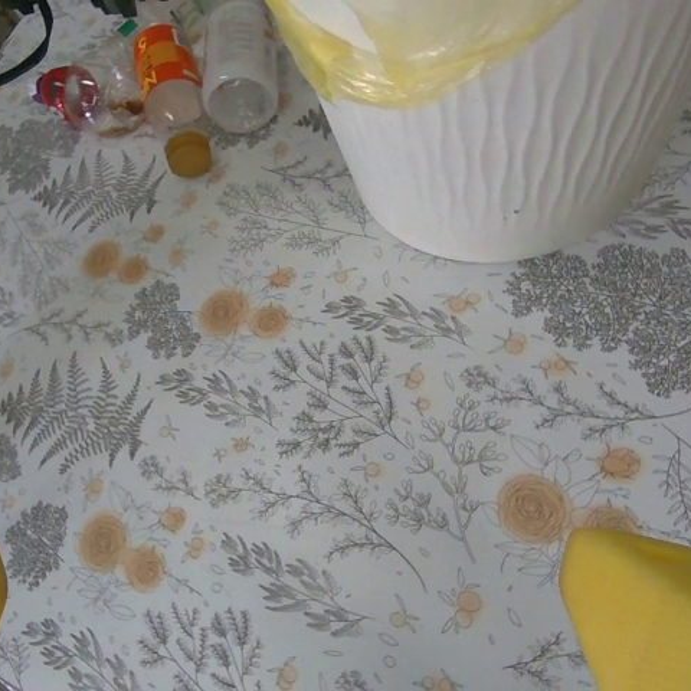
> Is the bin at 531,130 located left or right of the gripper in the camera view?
right
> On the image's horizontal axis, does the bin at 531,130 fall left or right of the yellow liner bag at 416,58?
right
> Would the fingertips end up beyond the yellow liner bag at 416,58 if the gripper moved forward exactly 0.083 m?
no
